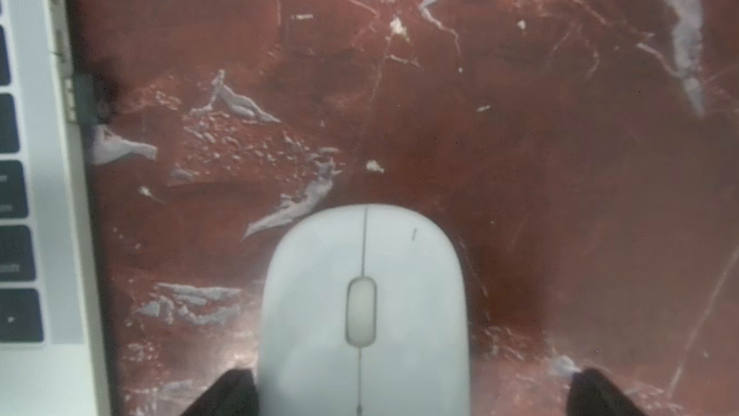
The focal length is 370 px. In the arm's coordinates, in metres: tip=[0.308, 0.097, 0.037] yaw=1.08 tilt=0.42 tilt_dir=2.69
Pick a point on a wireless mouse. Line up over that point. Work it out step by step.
Wireless mouse: at (364, 335)
Going straight down, the gripper lands at: (412, 387)
Offset right in the image ≈ -0.012 m
Offset up in the image ≈ 0.013 m
Image right, in the arm's axes = (cos(yaw), sin(yaw)) = (cos(1.08), sin(1.08)) = (0.471, 0.882)
Image up, in the arm's axes = (-sin(yaw), cos(yaw)) = (-0.882, 0.471)
Move = offset right × image right + offset up × image up = -0.012 × (0.471, 0.882) + 0.013 × (-0.882, 0.471) = (-0.017, -0.004) m
Goal = tip + move = (0.308, 0.097) + (-0.017, -0.004) = (0.291, 0.093) m
Length of the move = √((-0.017)² + (-0.004)²) = 0.017 m
Lined up before moving (within 0.02 m)? 0.017 < 0.02, so yes
